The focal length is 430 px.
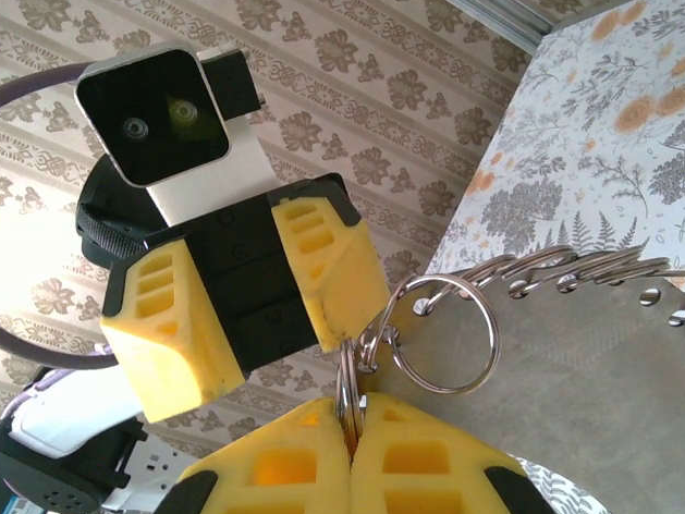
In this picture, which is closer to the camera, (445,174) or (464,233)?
(464,233)

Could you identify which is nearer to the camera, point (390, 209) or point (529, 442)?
point (529, 442)

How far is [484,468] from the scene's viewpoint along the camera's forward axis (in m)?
0.062

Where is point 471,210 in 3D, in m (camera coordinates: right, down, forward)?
(0.206, -0.074, 0.681)

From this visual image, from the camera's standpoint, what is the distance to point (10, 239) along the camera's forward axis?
2.231 feet

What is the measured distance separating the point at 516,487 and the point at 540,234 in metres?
0.494

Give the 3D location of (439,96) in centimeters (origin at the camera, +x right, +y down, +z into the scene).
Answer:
(16.9, -28.0, 73.7)

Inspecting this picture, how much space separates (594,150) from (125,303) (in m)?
0.509

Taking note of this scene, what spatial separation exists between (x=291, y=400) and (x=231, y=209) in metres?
0.735

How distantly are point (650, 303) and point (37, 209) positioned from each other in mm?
806

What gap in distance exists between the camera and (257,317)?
0.574ft

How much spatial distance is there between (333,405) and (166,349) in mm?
43

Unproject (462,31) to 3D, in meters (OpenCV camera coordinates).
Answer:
(0.203, -0.383, 0.715)

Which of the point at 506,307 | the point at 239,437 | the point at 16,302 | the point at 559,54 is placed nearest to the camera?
the point at 506,307

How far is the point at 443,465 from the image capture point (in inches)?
2.70

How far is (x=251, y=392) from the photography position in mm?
819

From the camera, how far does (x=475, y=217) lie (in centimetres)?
65.8

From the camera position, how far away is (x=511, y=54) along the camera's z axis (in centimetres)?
73.8

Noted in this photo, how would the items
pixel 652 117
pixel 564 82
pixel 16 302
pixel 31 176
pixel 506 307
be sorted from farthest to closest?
1. pixel 16 302
2. pixel 31 176
3. pixel 564 82
4. pixel 652 117
5. pixel 506 307

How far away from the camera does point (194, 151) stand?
16.1 centimetres

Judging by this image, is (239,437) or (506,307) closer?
(506,307)

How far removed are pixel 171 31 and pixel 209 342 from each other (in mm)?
684

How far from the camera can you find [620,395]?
0.426 ft
